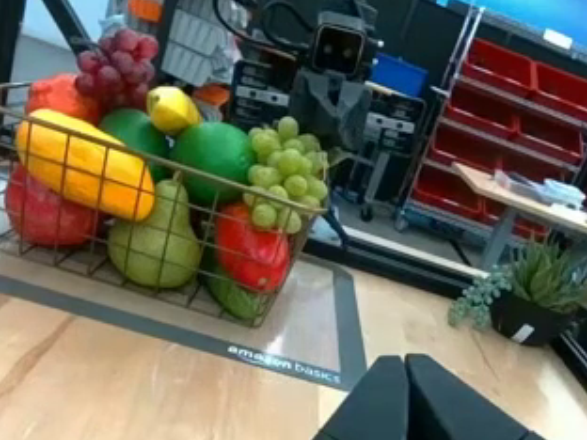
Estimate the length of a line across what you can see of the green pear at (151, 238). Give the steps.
True size ≈ 7.0 cm
Endpoints: (108, 250), (192, 227)
Size in pixels = √((192 - 108)² + (250 - 227)²) = 87 px
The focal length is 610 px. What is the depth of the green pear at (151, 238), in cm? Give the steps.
Depth = focal length × true size / size in pixels = 610 × 7.0 / 87 = 49.1 cm
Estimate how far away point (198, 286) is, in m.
0.555
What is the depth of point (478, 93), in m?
4.337
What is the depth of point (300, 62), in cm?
59.2
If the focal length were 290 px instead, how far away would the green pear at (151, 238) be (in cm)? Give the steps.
Depth = focal length × true size / size in pixels = 290 × 7.0 / 87 = 23.3 cm
